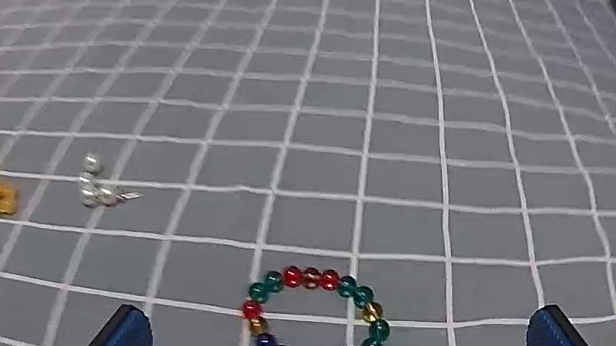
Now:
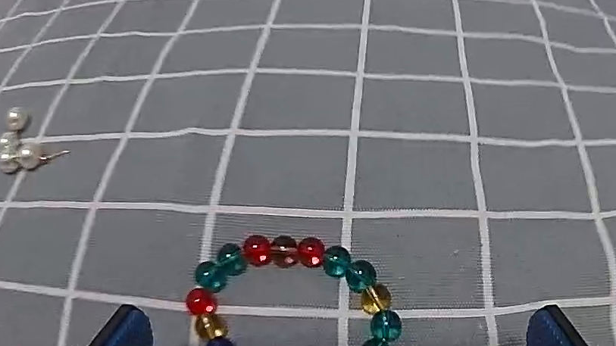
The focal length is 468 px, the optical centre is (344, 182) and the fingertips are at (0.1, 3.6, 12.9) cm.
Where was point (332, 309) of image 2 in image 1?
[342, 318]
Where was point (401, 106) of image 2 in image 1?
[395, 180]
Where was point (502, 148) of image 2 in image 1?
[466, 214]
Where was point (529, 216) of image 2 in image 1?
[482, 262]
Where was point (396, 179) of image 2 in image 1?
[390, 233]
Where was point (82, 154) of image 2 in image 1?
[152, 197]
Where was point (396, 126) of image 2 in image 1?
[391, 195]
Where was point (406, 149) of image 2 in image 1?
[397, 212]
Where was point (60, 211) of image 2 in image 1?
[138, 239]
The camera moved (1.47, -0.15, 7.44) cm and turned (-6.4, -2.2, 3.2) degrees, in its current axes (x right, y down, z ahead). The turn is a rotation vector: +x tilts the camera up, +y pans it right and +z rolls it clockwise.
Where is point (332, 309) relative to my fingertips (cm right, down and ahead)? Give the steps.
Same point in image 1: (342, 318)
Lens distortion: small
With the camera's turn undone = (342, 318) rotated by (6.4, 2.2, -3.2) degrees = (366, 262)
Disparity in y = 262 − 309 = -47 px
Pixels from centre = 262 − 182 = 80 px
Depth = (focal length × move down − pixels from centre × move ahead) ÷ disparity = (468 × (-0.15) − 80 × 7.44) ÷ (-47) = (-70.2 − 595.2) ÷ (-47) = -665.4 ÷ (-47) = 14.2 cm
Right of the camera = (x − centre x) × depth ÷ focal length = (332 − 344) × 14.2 ÷ 468 = -0.4 cm
Down from the camera = (y − centre y) × depth ÷ focal length = (309 − 182) × 14.2 ÷ 468 = 3.9 cm
From the fingertips = (right, down, depth) − fingertips = (-0.4, 3.9, 14.2) − (0.1, 3.6, 12.9) = (-0.5, 0.3, 1.3) cm
If I closed now, would that point be between the fingertips? maybe
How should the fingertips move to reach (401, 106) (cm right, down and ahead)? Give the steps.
Same point in image 1: (395, 180)
Lens distortion: small
With the camera's turn undone = (395, 180) rotated by (6.4, 2.2, -3.2) degrees = (412, 124)
Disparity in y = 124 − 106 = 18 px
Pixels from centre = 124 − 182 = -58 px
Depth = (focal length × move down − pixels from centre × move ahead) ÷ disparity = (468 × (-0.15) − (-58) × 7.44) ÷ 18 = (-70.2 − (-431.52)) ÷ 18 = 361.32 ÷ 18 = 20.1 cm
Right of the camera = (x − centre x) × depth ÷ focal length = (401 − 344) × 20.1 ÷ 468 = 2.4 cm
Down from the camera = (y − centre y) × depth ÷ focal length = (106 − 182) × 20.1 ÷ 468 = -3.3 cm
From the fingertips = (right, down, depth) − fingertips = (2.4, -3.3, 20.1) − (0.1, 3.6, 12.9) = (2.3, -6.9, 7.2) cm
If I closed now, would that point be between the fingertips? no
